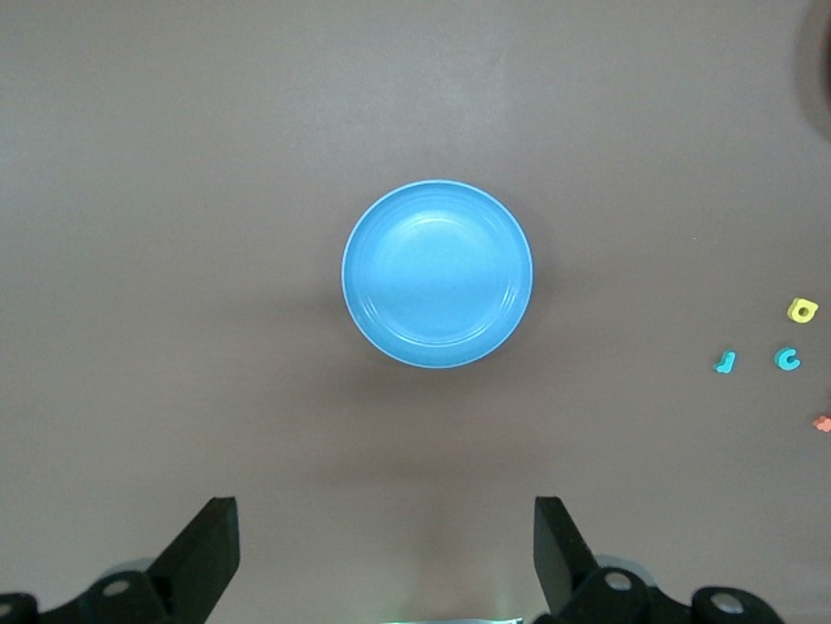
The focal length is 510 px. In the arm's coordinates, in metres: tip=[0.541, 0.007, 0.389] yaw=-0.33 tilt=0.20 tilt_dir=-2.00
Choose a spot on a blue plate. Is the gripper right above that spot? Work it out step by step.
Blue plate: at (436, 276)
Where the gripper would land: (416, 272)
Offset right in the image ≈ 0.022 m
Offset up in the image ≈ -0.004 m
Image right, in the arm's axes = (cos(yaw), sin(yaw)) = (cos(-0.33), sin(-0.33)) = (0.946, -0.324)
Image up, in the arm's axes = (-sin(yaw), cos(yaw)) = (0.324, 0.946)
Move = offset right · image right + offset up · image up = 0.022 · (0.946, -0.324) + (-0.004) · (0.324, 0.946) = (0.020, -0.011) m
Goal = tip + move = (0.541, 0.007) + (0.020, -0.011) = (0.561, -0.004) m
Distance to move = √(0.020² + (-0.011)²) = 0.023 m
Lined up (within 0.02 m)? 0.023 ≥ 0.02, so no
